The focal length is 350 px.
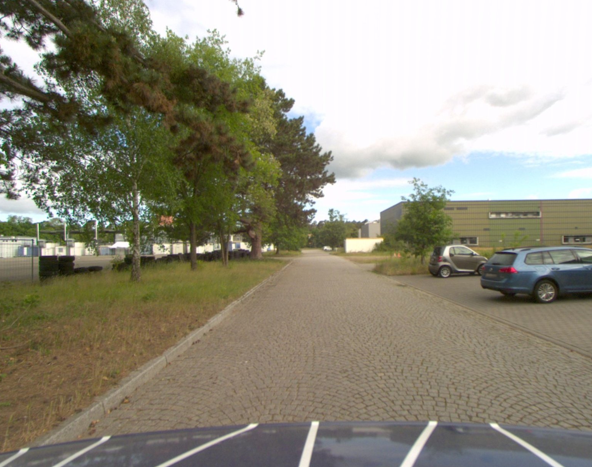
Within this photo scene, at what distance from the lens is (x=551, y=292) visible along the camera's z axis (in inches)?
336

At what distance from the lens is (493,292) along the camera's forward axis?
9.46 meters

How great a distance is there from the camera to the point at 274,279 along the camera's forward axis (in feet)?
60.4

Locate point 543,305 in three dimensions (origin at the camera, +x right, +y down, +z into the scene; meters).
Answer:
(6.48, 1.89, 8.58)

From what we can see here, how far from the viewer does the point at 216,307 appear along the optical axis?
890 centimetres

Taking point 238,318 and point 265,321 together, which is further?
point 238,318

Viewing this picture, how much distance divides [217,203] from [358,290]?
9953 millimetres

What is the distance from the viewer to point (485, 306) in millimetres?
9251

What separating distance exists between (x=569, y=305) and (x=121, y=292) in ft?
41.8

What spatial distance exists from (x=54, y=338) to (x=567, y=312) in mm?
10530

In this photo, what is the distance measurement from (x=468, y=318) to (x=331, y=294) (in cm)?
491

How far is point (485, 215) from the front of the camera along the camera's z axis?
69.8m

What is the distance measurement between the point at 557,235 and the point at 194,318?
83.5 metres

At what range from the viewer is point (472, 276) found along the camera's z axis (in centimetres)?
1665

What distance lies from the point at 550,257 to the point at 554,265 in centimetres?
22

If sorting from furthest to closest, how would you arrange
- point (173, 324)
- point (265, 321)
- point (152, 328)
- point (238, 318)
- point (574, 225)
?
point (574, 225) → point (238, 318) → point (265, 321) → point (173, 324) → point (152, 328)

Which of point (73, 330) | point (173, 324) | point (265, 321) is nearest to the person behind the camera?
point (73, 330)

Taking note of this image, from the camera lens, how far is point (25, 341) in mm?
5412

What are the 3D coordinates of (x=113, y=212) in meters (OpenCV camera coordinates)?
(-6.36, -0.73, 12.77)

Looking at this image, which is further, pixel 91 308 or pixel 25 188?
pixel 25 188

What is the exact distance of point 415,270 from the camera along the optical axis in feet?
60.3

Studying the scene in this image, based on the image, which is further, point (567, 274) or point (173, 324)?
point (567, 274)

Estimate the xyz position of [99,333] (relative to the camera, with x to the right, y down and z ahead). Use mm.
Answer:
(-3255, 1682, 6004)
